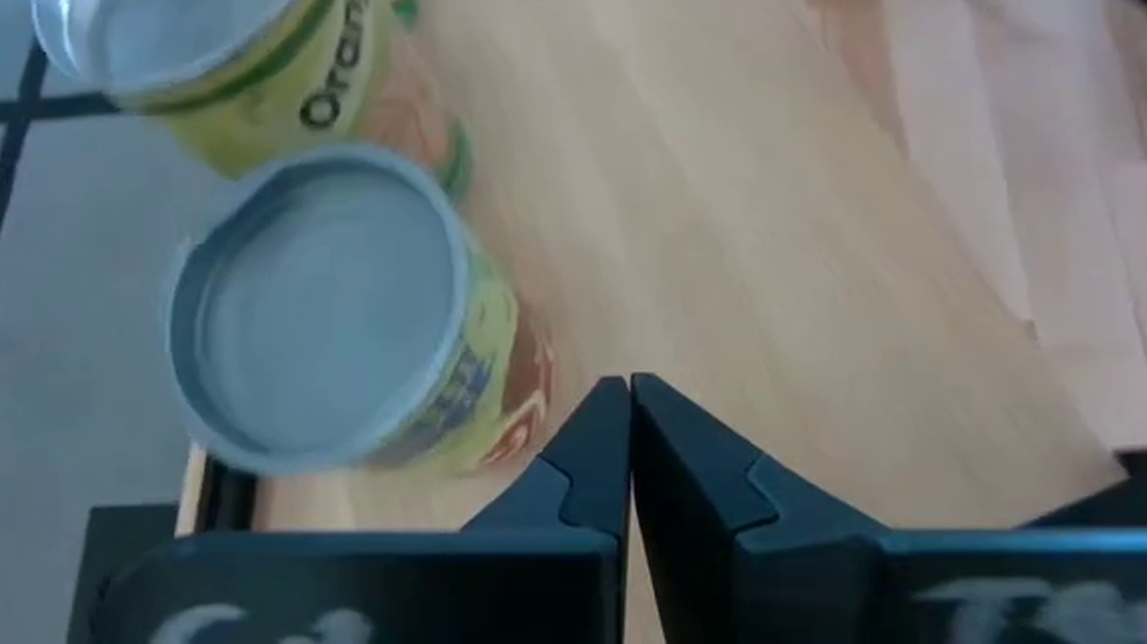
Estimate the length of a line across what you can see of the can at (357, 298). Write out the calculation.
Real span ≈ 6.1 cm
Opposite edges: (356, 144), (360, 466)
Span in pixels = sqrt((360 - 356)^2 + (466 - 144)^2) = 322 px
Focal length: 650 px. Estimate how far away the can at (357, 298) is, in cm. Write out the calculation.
Depth = focal length * real span / span in pixels = 650 * 6.1 / 322 = 12.3 cm
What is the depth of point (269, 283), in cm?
12.4
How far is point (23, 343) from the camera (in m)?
1.457
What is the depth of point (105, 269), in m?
1.476
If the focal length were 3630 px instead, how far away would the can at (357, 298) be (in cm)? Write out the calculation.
Depth = focal length * real span / span in pixels = 3630 * 6.1 / 322 = 68.8 cm
